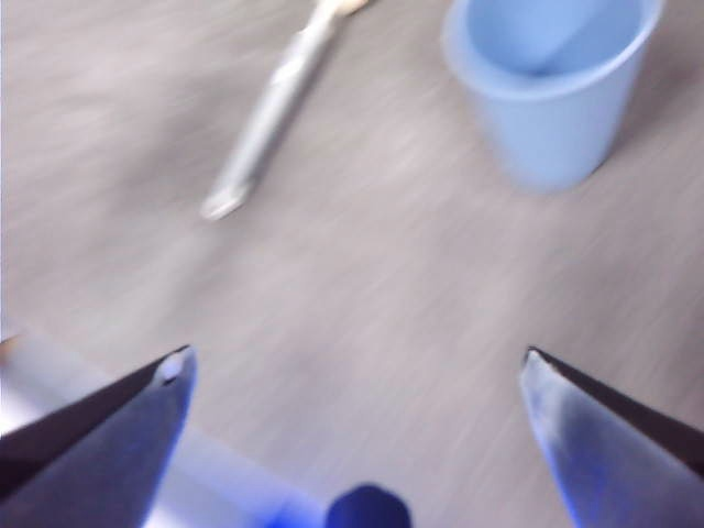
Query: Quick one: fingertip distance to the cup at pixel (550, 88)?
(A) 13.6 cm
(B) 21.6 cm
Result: A
